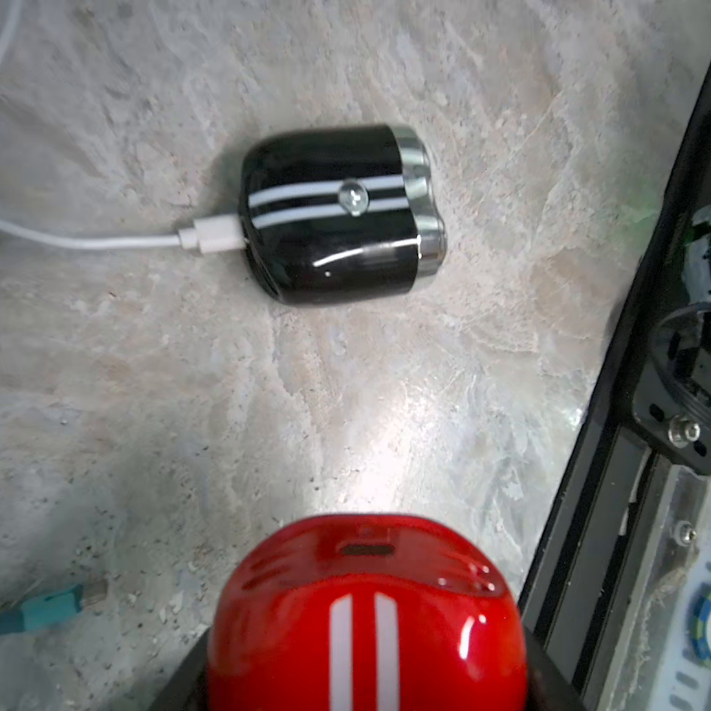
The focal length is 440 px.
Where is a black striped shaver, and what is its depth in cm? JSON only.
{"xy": [332, 215], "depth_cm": 14.2}
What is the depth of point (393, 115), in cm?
18.6
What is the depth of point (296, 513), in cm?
16.1
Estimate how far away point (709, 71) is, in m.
0.262
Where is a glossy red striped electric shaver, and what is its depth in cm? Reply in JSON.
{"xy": [358, 605], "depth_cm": 6.5}
